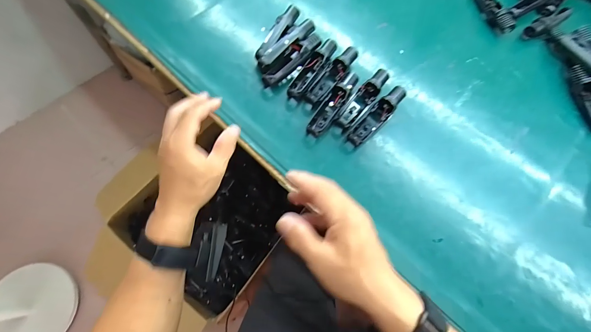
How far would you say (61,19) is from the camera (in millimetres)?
1060

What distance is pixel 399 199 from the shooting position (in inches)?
15.11

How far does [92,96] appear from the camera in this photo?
51.33 inches

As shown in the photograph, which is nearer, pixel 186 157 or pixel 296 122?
pixel 186 157

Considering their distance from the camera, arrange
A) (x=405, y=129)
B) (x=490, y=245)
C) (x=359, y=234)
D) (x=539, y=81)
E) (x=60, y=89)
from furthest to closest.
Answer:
(x=60, y=89)
(x=539, y=81)
(x=405, y=129)
(x=490, y=245)
(x=359, y=234)

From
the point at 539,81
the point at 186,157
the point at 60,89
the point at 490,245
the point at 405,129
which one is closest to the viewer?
the point at 186,157

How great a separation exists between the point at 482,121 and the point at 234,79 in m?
0.404

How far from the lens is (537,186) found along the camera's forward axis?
1.312ft

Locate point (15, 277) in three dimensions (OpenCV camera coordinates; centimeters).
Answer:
(-91.3, 36.5, 89.2)

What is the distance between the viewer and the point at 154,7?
1.042m

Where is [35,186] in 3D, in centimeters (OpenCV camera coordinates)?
(-116.5, 9.4, 122.4)

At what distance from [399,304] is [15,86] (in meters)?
1.593

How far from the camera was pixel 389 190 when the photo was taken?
38.7 cm

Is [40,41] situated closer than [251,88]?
No

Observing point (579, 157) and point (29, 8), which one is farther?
point (29, 8)

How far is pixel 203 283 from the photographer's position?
78.0cm

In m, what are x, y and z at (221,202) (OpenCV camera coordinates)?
(-0.230, 0.111, 0.844)

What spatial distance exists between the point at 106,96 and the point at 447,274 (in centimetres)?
154.6

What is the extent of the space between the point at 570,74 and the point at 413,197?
0.393m

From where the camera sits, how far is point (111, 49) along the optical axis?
1.128m

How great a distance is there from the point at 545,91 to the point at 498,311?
394 millimetres

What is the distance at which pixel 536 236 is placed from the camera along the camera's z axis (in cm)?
37.3

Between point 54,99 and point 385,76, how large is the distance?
4.869 feet
